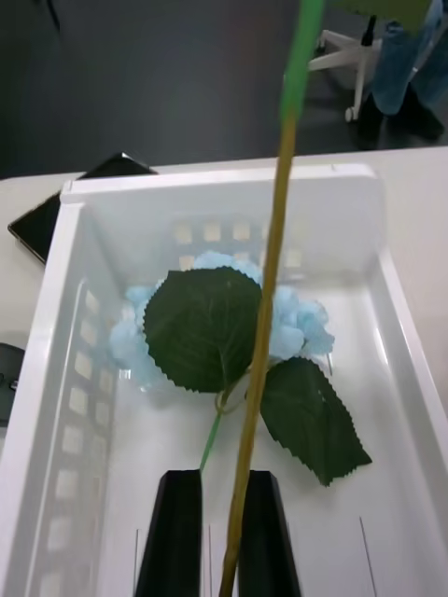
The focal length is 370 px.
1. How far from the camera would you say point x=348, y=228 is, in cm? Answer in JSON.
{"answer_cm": 31.8}
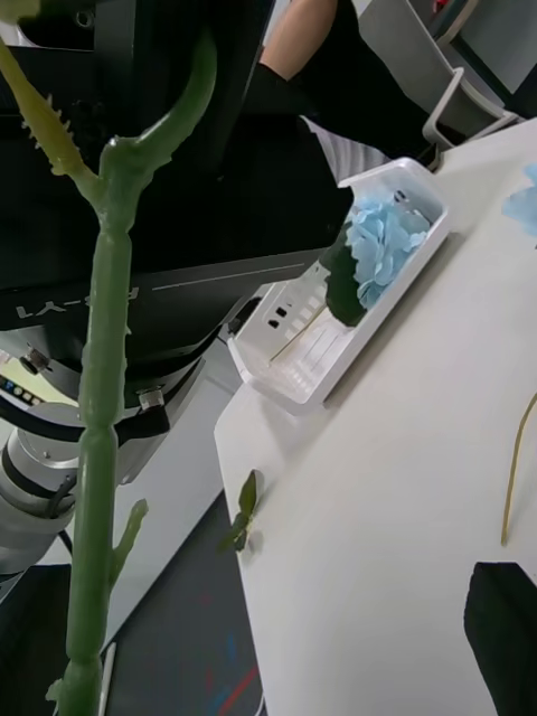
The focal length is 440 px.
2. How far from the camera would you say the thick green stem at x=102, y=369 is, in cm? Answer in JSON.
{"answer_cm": 7.4}
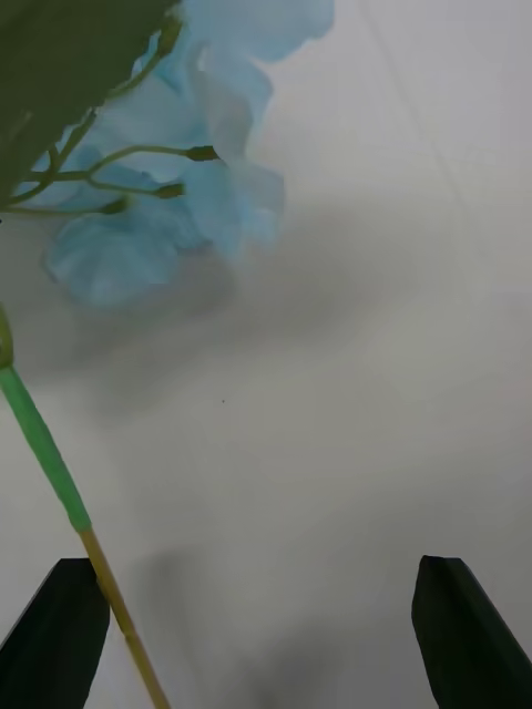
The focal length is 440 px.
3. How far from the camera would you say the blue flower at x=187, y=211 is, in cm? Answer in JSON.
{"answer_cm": 14.6}
